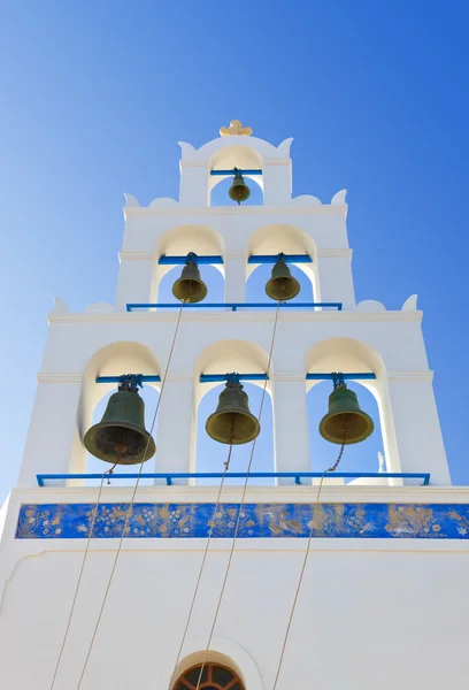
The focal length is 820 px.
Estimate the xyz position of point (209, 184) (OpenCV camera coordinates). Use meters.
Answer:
(-0.34, -2.20, 11.24)

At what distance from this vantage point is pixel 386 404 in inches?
319

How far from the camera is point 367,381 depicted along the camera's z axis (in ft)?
28.0

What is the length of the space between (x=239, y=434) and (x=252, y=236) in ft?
11.3

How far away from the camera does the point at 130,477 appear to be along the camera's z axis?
283 inches

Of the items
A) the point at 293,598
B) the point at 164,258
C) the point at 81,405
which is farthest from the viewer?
the point at 164,258

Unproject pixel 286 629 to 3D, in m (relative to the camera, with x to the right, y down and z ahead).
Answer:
(0.40, 2.19, 6.31)

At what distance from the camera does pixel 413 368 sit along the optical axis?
8.21 metres

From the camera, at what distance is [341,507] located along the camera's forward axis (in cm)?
703

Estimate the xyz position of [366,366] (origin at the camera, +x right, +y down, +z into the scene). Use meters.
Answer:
(1.39, 0.22, 8.66)

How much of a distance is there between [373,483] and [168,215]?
4.13 metres

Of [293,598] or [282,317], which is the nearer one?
[293,598]

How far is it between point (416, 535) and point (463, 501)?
1.78ft

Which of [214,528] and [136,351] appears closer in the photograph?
[214,528]

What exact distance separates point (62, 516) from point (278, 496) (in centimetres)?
185

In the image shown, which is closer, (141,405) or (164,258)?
(141,405)

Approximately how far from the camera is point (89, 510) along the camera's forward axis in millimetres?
6992

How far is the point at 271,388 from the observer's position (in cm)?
817

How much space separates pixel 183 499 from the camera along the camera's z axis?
704 centimetres

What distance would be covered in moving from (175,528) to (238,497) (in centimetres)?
60

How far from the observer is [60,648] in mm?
6199

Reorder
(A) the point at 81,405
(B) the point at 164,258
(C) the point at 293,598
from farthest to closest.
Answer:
(B) the point at 164,258, (A) the point at 81,405, (C) the point at 293,598

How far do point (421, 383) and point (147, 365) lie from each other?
9.20ft
